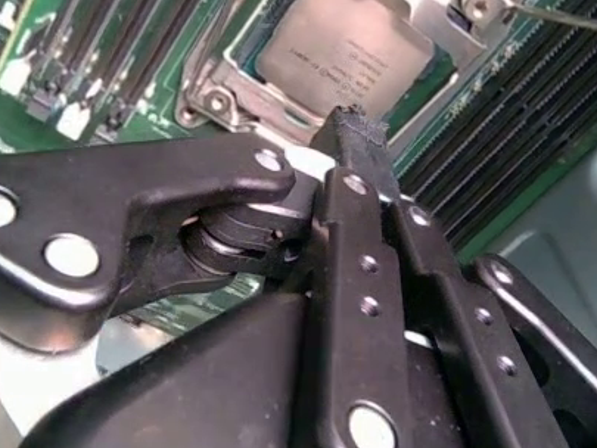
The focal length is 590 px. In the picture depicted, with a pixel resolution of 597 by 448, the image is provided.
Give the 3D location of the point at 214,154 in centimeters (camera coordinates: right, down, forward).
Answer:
(-1.5, -1.3, 10.5)

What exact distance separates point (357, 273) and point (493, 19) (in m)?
0.11

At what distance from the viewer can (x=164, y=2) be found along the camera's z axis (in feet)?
0.55

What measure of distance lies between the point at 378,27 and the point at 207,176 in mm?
91

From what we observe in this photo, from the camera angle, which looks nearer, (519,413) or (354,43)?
(519,413)

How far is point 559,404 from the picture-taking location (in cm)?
10.5

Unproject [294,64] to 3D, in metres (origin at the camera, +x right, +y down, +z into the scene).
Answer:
(-0.001, -0.048, 0.172)

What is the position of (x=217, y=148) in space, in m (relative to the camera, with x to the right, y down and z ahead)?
(-0.015, -0.014, 0.107)

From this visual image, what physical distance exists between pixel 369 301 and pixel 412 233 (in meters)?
0.04

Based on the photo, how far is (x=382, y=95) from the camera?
0.18 metres

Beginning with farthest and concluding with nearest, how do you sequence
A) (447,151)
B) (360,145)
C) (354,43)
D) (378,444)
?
1. (447,151)
2. (354,43)
3. (360,145)
4. (378,444)

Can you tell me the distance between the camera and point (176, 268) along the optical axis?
0.352ft

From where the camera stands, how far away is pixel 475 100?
0.610ft

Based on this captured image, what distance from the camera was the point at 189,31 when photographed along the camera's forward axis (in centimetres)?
17.3

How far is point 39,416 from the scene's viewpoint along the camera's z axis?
64mm

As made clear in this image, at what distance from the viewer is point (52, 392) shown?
68mm

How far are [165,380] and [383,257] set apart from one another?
0.149 ft

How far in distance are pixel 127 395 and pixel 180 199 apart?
0.04 meters

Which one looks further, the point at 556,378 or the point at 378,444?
the point at 556,378

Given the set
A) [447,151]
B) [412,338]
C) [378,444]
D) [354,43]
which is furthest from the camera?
[447,151]

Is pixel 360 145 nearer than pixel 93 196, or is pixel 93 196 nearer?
pixel 93 196

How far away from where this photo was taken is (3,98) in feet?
0.62
